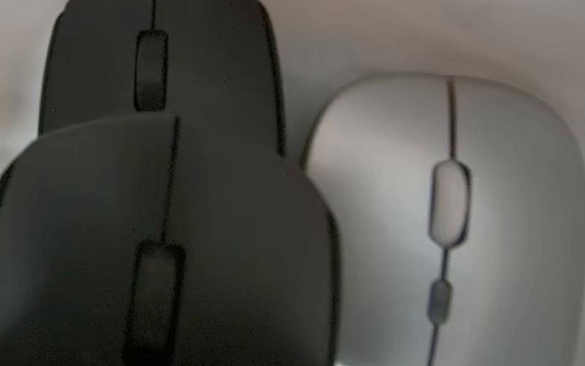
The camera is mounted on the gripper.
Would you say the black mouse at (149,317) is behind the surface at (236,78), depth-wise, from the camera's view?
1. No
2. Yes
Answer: 1
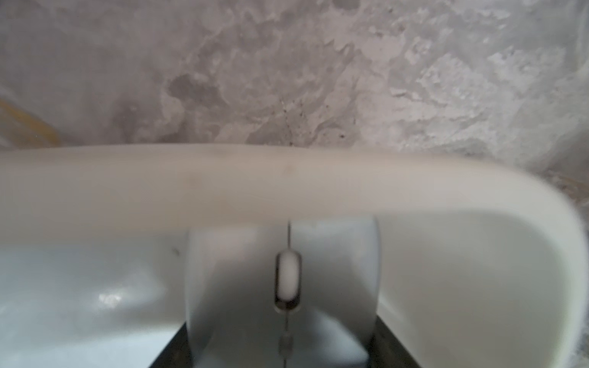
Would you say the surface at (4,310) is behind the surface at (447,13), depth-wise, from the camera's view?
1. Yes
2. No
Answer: 2
